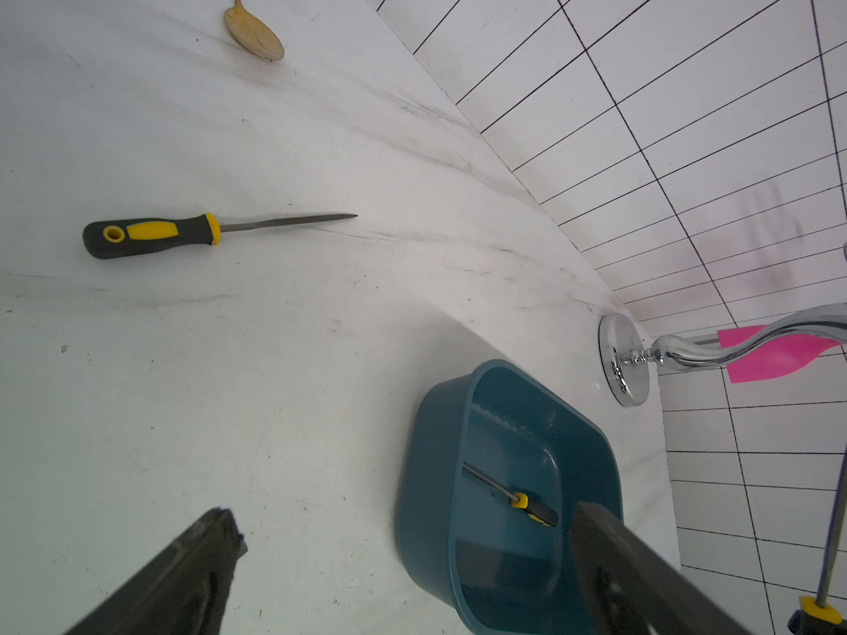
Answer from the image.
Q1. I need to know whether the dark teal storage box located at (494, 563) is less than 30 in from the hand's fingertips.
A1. Yep

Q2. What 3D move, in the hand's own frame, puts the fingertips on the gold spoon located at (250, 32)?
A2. Left: 4.0 in, then up: 5.7 in, then forward: 10.0 in

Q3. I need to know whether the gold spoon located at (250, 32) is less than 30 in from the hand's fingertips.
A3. Yep

